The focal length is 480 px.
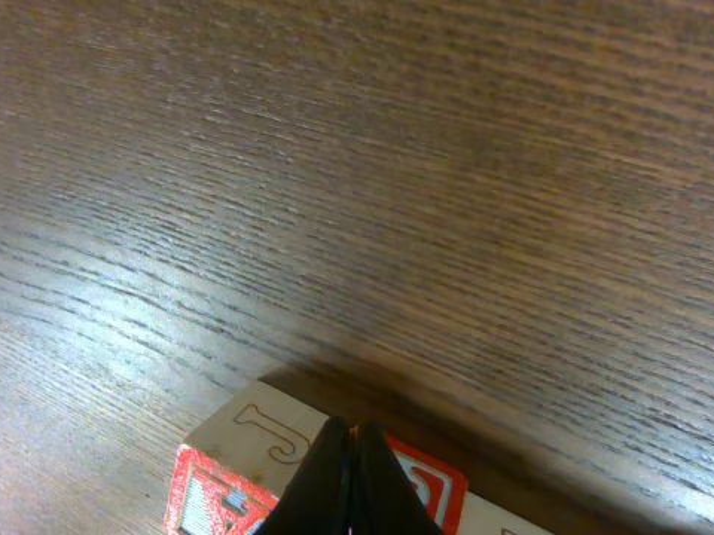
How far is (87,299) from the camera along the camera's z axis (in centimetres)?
14.6

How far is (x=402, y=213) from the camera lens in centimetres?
10.4

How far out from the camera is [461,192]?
0.099 m

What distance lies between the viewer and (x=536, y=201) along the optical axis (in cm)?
9.4

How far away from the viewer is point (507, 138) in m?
0.093

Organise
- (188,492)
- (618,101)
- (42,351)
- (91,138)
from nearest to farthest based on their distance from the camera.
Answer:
(618,101), (188,492), (91,138), (42,351)

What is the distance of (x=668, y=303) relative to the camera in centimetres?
9.1

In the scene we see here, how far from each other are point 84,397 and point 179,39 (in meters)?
0.118

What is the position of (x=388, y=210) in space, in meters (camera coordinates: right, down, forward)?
(0.007, -0.012, 0.105)

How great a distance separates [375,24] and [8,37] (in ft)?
0.354

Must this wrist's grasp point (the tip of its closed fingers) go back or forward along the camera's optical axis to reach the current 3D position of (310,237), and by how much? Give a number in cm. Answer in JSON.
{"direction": "forward", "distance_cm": 1.9}

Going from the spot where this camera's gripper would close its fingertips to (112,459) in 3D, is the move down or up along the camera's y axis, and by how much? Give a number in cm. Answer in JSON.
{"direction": "down", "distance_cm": 3.1}

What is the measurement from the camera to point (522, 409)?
4.17 inches

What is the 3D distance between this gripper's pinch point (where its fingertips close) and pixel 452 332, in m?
0.033

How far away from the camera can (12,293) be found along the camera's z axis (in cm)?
15.8

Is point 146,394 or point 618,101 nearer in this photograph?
point 618,101

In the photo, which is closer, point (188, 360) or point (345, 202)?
point (345, 202)

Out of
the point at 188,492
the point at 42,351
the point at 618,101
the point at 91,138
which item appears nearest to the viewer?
the point at 618,101

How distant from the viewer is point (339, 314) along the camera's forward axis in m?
0.116

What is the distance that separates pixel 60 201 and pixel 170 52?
0.059 metres

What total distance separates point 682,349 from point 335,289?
7.1cm

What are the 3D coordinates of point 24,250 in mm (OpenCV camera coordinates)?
(-106, -5, 151)

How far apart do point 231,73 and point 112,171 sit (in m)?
0.047

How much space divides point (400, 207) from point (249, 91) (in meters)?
0.044

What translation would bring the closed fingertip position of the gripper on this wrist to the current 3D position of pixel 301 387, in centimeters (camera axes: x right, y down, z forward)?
(-1.3, -0.3, 3.1)

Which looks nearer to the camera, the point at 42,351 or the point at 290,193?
the point at 290,193

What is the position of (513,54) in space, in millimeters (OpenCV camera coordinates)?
(29, -40, 89)
